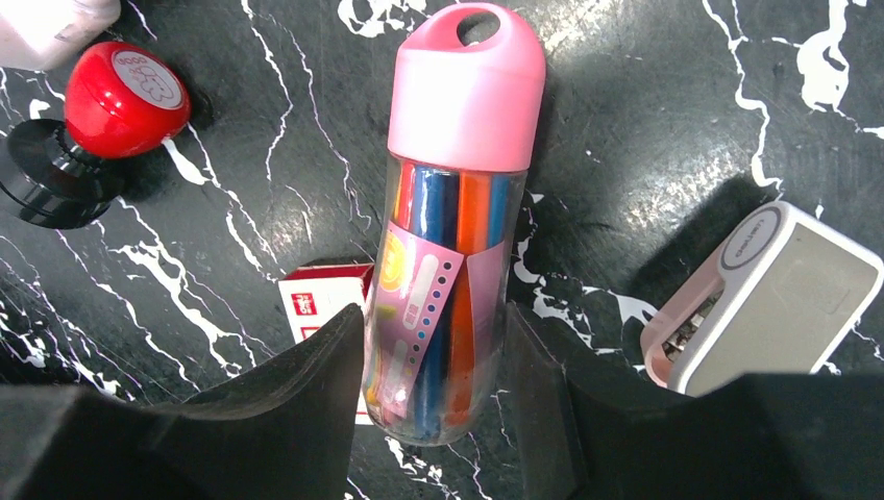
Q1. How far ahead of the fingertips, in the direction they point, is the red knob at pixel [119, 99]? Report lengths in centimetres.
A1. The red knob at pixel [119, 99] is 5.5 cm ahead.

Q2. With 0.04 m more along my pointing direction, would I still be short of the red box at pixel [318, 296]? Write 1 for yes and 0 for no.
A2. 0

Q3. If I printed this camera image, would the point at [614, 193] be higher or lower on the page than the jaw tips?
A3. The point at [614, 193] is higher in the camera image.

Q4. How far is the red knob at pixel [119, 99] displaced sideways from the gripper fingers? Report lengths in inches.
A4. About 3.9 in to the left.

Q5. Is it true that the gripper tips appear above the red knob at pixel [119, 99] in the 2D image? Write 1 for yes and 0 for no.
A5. 0.

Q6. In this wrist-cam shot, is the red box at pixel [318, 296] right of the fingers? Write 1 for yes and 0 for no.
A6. 0

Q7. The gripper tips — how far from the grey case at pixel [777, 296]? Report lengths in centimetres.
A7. The fingertips are 10.0 cm from the grey case at pixel [777, 296].

